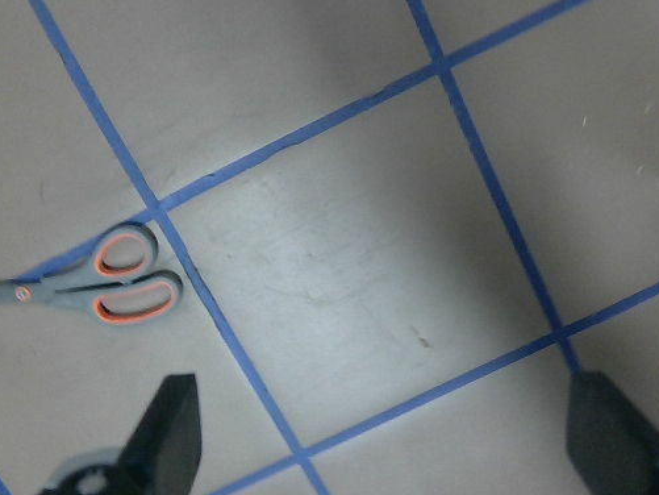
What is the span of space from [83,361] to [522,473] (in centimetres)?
37.3

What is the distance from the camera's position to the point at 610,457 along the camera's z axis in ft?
0.394

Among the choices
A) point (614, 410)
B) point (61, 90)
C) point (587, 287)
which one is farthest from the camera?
point (587, 287)

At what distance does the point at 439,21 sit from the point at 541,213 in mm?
162

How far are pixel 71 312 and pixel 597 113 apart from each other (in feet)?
1.405

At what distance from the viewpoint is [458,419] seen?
50.9cm

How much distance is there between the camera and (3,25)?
43.2 centimetres

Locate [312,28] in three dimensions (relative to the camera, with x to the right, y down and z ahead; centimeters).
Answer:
(-1.2, -15.5, 43.2)

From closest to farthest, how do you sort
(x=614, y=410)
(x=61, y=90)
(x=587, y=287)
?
(x=614, y=410) < (x=61, y=90) < (x=587, y=287)

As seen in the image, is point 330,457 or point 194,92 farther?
point 330,457

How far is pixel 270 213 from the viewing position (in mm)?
466

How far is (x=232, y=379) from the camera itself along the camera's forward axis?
500mm

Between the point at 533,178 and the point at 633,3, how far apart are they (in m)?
0.140

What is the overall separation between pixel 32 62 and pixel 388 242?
0.290 meters

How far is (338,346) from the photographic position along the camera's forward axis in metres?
0.493

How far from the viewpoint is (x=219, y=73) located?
44.0cm

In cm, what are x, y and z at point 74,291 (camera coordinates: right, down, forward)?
(-19.5, 3.4, 47.5)

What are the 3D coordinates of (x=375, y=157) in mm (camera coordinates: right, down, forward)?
(34, -67, 456)

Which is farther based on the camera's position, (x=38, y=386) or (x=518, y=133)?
(x=38, y=386)

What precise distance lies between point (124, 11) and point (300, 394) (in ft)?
1.043

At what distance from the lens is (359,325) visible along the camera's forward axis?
488 millimetres

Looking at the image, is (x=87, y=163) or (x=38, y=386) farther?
(x=38, y=386)

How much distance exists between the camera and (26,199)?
1.523 ft
